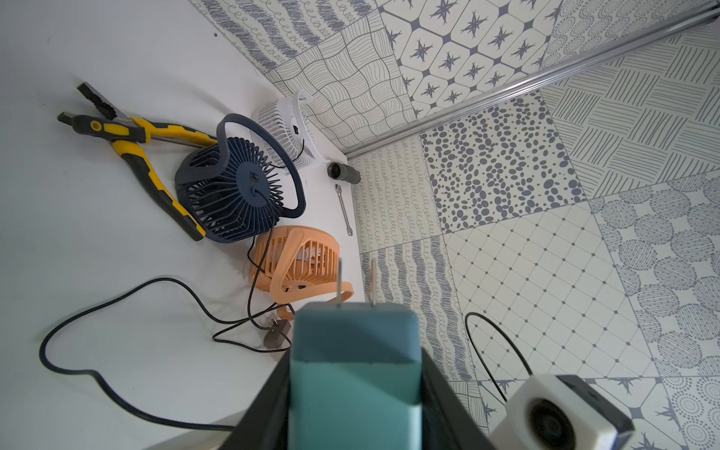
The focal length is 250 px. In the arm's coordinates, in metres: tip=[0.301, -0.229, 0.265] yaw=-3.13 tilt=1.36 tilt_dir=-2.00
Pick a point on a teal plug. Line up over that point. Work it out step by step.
Teal plug: pixel (354, 351)
Spot straight below the gripper: (49, 388)
Error right in the picture: about -0.021 m (measured in the arm's xy plane; from this camera angle, the point appears right of the landing spot)
Error up in the picture: about -0.001 m
Picture right, in the arm's axes = (cos(yaw), sin(yaw)) = (cos(-3.13), sin(-3.13)) = (-1.000, -0.012)
Picture up, in the arm's axes = (-sin(yaw), cos(yaw)) = (0.012, -1.000)
Move = error right * picture right + error up * picture up = -0.021 * (-1.000, -0.012) + (-0.001) * (0.012, -1.000) = (0.021, 0.001) m
New position = tip + move = (0.301, -0.229) + (0.021, 0.001) = (0.322, -0.228) m
Distance to move = sqrt(0.021^2 + 0.001^2) = 0.021 m
Lined up to begin with (within 0.02 m)? 0.021 >= 0.02, so no
